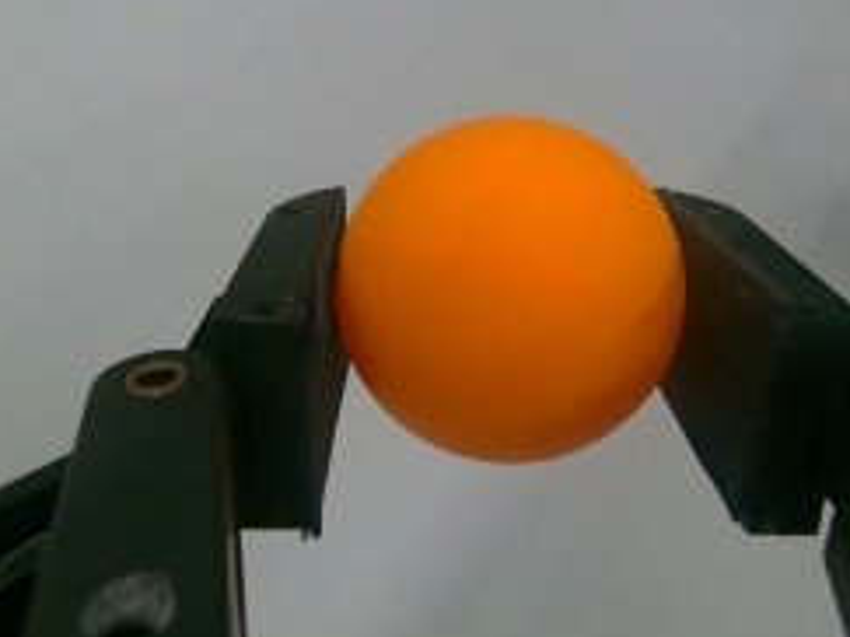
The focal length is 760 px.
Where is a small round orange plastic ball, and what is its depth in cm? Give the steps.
Pixel: (508, 267)
Edges: (337, 288), (683, 288)
Span in the image = 683 - 337 = 346 px
Physical span ≈ 4.1 cm
Distance from the camera = focal length * physical span / span in the image = 760 * 4.1 / 346 = 9.0 cm
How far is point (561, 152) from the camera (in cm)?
9.0
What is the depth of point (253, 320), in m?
0.074
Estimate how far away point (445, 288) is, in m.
0.083
